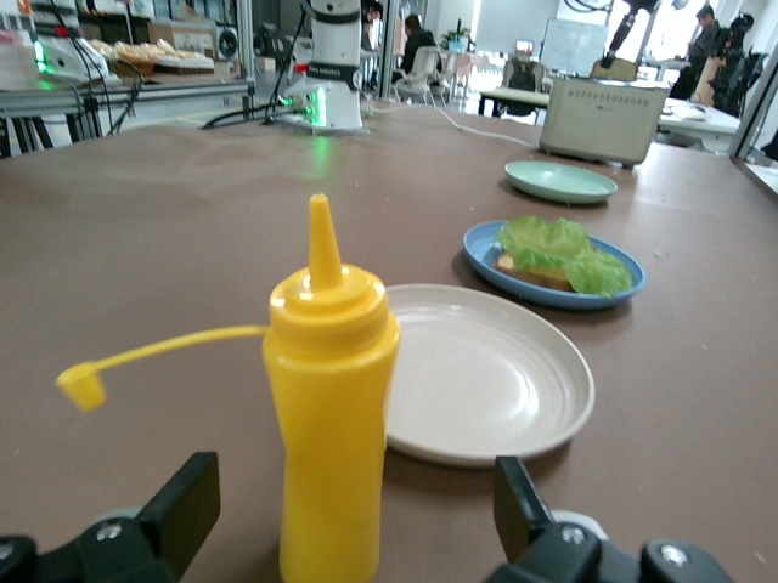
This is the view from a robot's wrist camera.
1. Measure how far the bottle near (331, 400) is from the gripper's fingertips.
roughly 3.6 centimeters
